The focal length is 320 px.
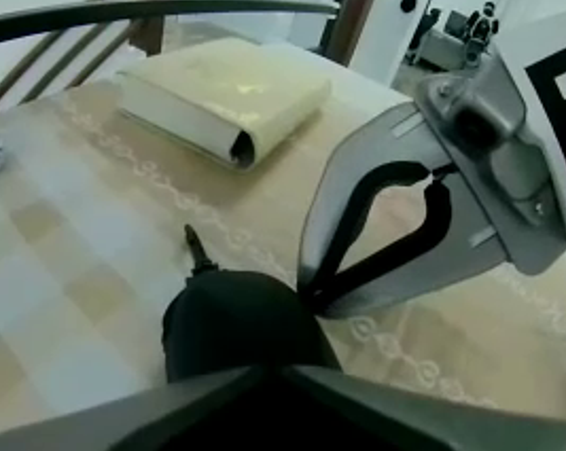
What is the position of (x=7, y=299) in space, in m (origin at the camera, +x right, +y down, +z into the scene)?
(-0.147, 0.042, 0.137)

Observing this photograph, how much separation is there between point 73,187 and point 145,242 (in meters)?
0.08

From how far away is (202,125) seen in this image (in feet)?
0.84

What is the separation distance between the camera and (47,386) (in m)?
0.12

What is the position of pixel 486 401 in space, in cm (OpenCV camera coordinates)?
(13.2, 11.5, 17.6)

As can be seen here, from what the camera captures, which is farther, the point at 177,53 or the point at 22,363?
the point at 177,53

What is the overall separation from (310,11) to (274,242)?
1.02 meters

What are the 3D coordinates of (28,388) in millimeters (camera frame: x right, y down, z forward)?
(-116, 77, 114)

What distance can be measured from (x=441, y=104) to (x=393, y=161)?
0.03 metres

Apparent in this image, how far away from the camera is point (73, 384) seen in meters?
0.12

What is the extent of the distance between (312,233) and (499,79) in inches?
4.22

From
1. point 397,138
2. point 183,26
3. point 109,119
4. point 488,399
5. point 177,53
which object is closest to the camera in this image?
point 397,138

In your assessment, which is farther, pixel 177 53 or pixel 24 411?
pixel 177 53

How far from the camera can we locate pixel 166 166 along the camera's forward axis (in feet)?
0.81

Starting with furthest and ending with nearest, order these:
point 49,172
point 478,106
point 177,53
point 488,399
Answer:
point 177,53 → point 49,172 → point 488,399 → point 478,106

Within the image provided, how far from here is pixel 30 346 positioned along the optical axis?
5.01 inches

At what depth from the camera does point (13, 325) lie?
0.13 m

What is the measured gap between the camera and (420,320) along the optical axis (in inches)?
8.23

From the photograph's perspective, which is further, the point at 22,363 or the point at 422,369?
the point at 422,369

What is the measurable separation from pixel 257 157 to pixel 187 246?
0.319ft

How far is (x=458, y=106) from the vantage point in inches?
4.45

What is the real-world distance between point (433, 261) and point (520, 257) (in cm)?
4.1

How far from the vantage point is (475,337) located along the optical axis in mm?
211
